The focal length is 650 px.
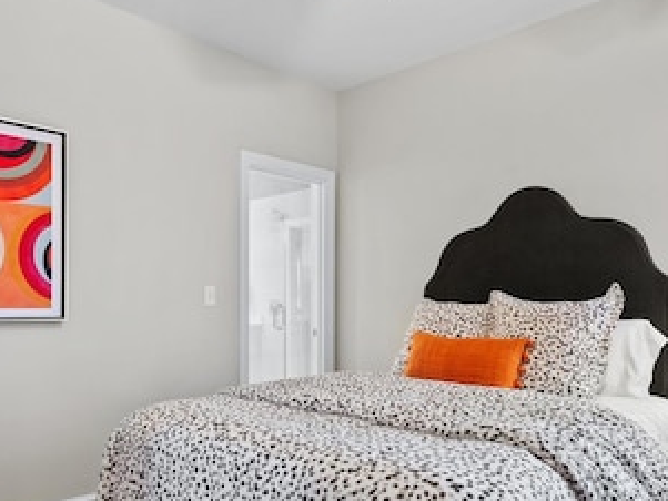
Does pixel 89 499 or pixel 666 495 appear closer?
pixel 666 495

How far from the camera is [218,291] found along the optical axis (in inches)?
155

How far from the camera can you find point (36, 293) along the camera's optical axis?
307 cm

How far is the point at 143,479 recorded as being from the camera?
2168 mm

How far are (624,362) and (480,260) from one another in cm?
103

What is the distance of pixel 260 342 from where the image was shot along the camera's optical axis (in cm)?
573

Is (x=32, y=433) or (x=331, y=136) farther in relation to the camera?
(x=331, y=136)

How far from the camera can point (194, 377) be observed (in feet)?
12.3

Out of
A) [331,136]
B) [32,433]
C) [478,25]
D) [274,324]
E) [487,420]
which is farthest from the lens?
[274,324]

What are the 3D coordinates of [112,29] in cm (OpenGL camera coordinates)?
(-117, 115, -351)

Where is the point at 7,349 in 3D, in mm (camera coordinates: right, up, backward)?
(-1549, -474, -2988)

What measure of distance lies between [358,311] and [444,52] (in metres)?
1.76

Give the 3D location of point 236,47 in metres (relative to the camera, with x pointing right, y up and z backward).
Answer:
(-0.59, 1.20, -4.03)

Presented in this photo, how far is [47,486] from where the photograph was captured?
10.1 ft

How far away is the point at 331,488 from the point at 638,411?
1.63m

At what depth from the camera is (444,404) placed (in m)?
2.23

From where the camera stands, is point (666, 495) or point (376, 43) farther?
point (376, 43)

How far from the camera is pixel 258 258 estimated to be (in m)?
5.80

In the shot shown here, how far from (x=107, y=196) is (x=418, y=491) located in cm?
256

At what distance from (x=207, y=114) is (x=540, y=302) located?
2196 mm

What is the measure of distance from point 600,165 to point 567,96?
0.43 metres

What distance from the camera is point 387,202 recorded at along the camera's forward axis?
445 cm

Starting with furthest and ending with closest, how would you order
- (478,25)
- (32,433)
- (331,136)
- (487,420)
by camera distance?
(331,136) > (478,25) > (32,433) > (487,420)
